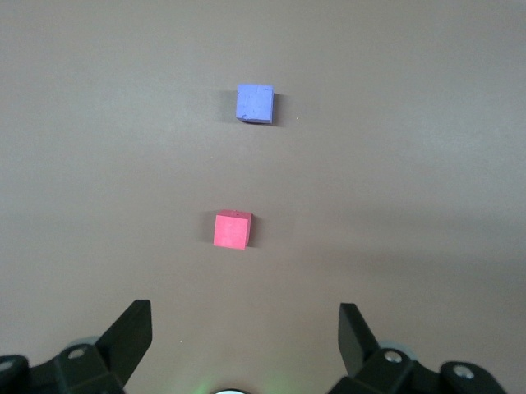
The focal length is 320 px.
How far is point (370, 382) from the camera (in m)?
0.089
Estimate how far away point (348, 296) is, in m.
0.656
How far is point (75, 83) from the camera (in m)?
0.630
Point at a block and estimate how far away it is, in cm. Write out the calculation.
Location: (255, 107)
Endpoints: (253, 122), (255, 85)
Apparent size = √((255 - 253)² + (122 - 85)²) = 37 px
Actual size ≈ 6.4 cm
Distance from the camera = focal length · actual size / apparent size = 320 · 6.4 / 37 = 55.4 cm
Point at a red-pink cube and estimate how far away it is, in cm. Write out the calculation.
Location: (233, 223)
Endpoints: (215, 226), (249, 231)
Apparent size = √((249 - 215)² + (231 - 226)²) = 34 px
Actual size ≈ 6.3 cm
Distance from the camera = focal length · actual size / apparent size = 320 · 6.3 / 34 = 59.3 cm
